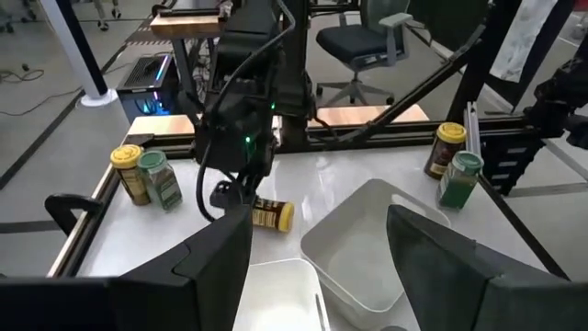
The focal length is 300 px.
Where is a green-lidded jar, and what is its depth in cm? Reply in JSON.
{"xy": [160, 179], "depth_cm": 49.2}
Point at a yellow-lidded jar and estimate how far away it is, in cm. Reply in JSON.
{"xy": [125, 155], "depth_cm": 49.0}
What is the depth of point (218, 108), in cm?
30.4
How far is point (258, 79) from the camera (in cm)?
34.1
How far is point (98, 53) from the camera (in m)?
3.324
